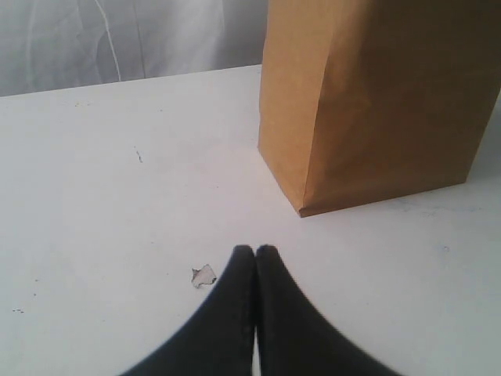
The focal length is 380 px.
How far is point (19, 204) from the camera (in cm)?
41.1
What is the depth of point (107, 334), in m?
0.28
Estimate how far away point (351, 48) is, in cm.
28.7
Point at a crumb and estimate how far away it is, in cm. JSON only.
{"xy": [203, 275], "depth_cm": 33.3}
